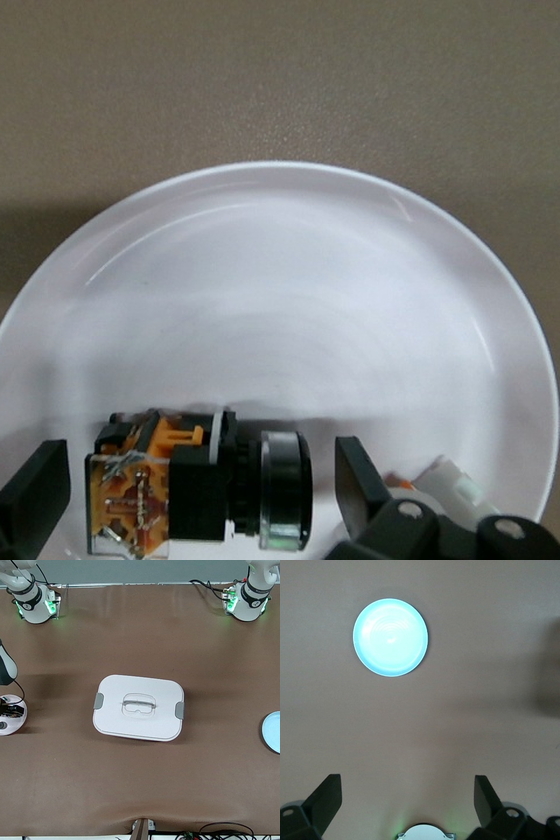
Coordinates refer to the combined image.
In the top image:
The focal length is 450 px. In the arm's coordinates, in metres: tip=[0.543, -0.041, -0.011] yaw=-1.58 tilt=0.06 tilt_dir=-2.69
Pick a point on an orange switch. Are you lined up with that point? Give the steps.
Orange switch: at (193, 492)
Where the gripper would land: (201, 446)
Gap right in the image ≈ -0.001 m
Gap up in the image ≈ 0.005 m (measured parallel to the ground, though from here the point appears below the landing spot)
Image right, in the arm's axes = (cos(yaw), sin(yaw)) = (cos(-1.58), sin(-1.58)) = (-0.009, -1.000)
Image up, in the arm's axes = (-sin(yaw), cos(yaw)) = (1.000, -0.009)
Move = gap right * image right + gap up * image up = -0.001 * (-0.009, -1.000) + 0.005 * (1.000, -0.009) = (0.005, 0.001) m
Target = tip + move = (0.543, -0.041) + (0.005, 0.001) = (0.548, -0.040) m
Length of the move = sqrt(0.005^2 + 0.001^2) = 0.005 m
Lined up (within 0.02 m)? 0.005 < 0.02, so yes
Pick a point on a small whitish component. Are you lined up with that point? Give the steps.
Small whitish component: at (440, 481)
Where the gripper would land: (201, 446)
Gap right in the image ≈ 0.084 m
Gap up in the image ≈ -0.009 m
Image right, in the arm's axes = (cos(yaw), sin(yaw)) = (cos(-1.58), sin(-1.58)) = (-0.009, -1.000)
Image up, in the arm's axes = (-sin(yaw), cos(yaw)) = (1.000, -0.009)
Move = gap right * image right + gap up * image up = 0.084 * (-0.009, -1.000) + (-0.009) * (1.000, -0.009) = (-0.010, -0.084) m
Target = tip + move = (0.543, -0.041) + (-0.010, -0.084) = (0.533, -0.125) m
Length of the move = sqrt((-0.010)^2 + (-0.084)^2) = 0.085 m
Lined up (within 0.02 m)? 0.085 >= 0.02, so no
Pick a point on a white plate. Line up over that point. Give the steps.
White plate: at (298, 314)
Where the gripper would land: (201, 446)
Gap right in the image ≈ 0.034 m
Gap up in the image ≈ 0.050 m
Image right, in the arm's axes = (cos(yaw), sin(yaw)) = (cos(-1.58), sin(-1.58)) = (-0.009, -1.000)
Image up, in the arm's axes = (-sin(yaw), cos(yaw)) = (1.000, -0.009)
Move = gap right * image right + gap up * image up = 0.034 * (-0.009, -1.000) + 0.050 * (1.000, -0.009) = (0.050, -0.034) m
Target = tip + move = (0.543, -0.041) + (0.050, -0.034) = (0.593, -0.075) m
Length of the move = sqrt(0.050^2 + (-0.034)^2) = 0.060 m
Lined up to begin with (within 0.02 m)? 0.060 >= 0.02, so no
